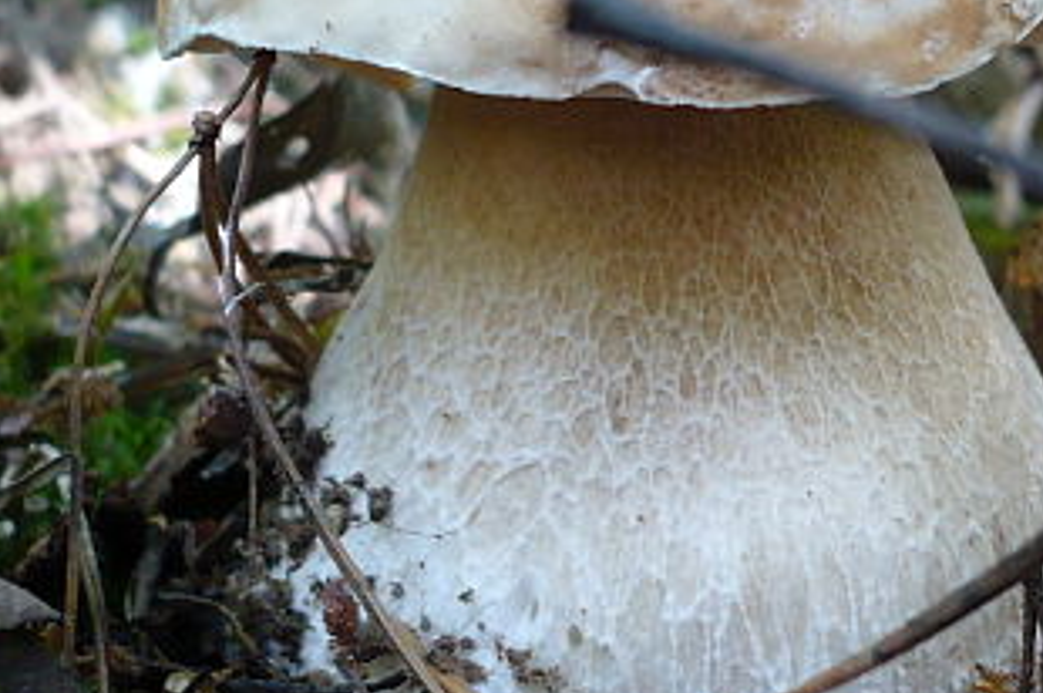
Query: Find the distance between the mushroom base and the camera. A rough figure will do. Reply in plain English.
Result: Roughly 263 mm from the viewpoint.
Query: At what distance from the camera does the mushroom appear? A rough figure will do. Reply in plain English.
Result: Close to 270 mm.
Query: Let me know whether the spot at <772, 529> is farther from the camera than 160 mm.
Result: yes
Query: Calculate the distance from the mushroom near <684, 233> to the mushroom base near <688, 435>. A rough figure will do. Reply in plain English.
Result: That's roughly 27 mm.
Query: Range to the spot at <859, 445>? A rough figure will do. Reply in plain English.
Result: Depth: 266 mm.
